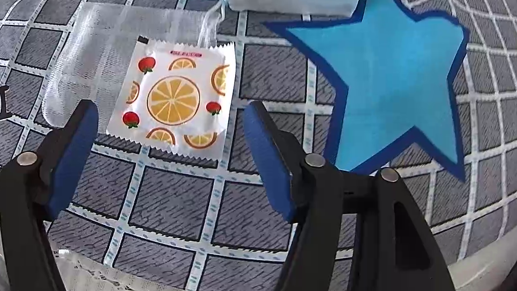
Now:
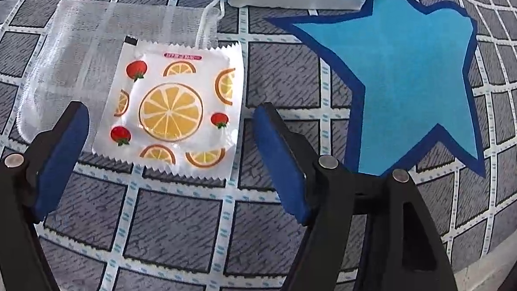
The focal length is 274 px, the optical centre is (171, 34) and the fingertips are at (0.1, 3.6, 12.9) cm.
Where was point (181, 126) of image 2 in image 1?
[181, 112]
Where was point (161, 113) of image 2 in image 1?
[165, 101]
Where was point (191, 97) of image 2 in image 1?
[191, 88]
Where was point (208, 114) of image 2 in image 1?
[204, 103]
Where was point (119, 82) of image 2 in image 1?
[131, 74]
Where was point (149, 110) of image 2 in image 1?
[155, 98]
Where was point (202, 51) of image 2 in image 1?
[203, 49]
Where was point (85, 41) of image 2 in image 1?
[103, 39]
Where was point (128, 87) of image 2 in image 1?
[139, 79]
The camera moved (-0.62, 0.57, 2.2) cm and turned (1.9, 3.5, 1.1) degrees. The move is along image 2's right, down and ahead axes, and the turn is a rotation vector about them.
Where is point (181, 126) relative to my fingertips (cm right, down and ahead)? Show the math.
Match in image 1: (181, 112)
Lens distortion: small
Corrected for the turn = (181, 112) rotated by (-1.9, -3.5, -1.1) degrees = (166, 122)
Disparity in x = 166 - 181 = -15 px
Pixels from centre = 166 - 171 = -5 px
Depth = (focal length * move right - pixels from centre * move ahead) / disparity = (274 * (-0.62) - (-5) * 2.2) / (-15) = (-169.88 - (-11)) / (-15) = -158.88 / (-15) = 10.6 cm
Right of the camera = (x - centre x) * depth / focal length = (181 - 171) * 10.6 / 274 = 0.4 cm
Down from the camera = (y - centre y) * depth / focal length = (126 - 34) * 10.6 / 274 = 3.6 cm
Offset = (right, down, depth) - fingertips = (0.4, 3.6, 10.6) - (0.1, 3.6, 12.9) = (0.3, 0.0, -2.3) cm
Between the fingers? yes
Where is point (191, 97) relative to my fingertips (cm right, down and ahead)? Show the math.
Match in image 1: (191, 88)
Lens distortion: small
Corrected for the turn = (191, 88) rotated by (-1.9, -3.5, -1.1) degrees = (175, 97)
Disparity in x = 175 - 191 = -16 px
Pixels from centre = 175 - 171 = 4 px
Depth = (focal length * move right - pixels from centre * move ahead) / disparity = (274 * (-0.62) - 4 * 2.2) / (-16) = (-169.88 - 8.8) / (-16) = -178.68 / (-16) = 11.2 cm
Right of the camera = (x - centre x) * depth / focal length = (191 - 171) * 11.2 / 274 = 0.8 cm
Down from the camera = (y - centre y) * depth / focal length = (97 - 34) * 11.2 / 274 = 2.6 cm
Offset = (right, down, depth) - fingertips = (0.8, 2.6, 11.2) - (0.1, 3.6, 12.9) = (0.7, -1.0, -1.7) cm
Between the fingers? maybe
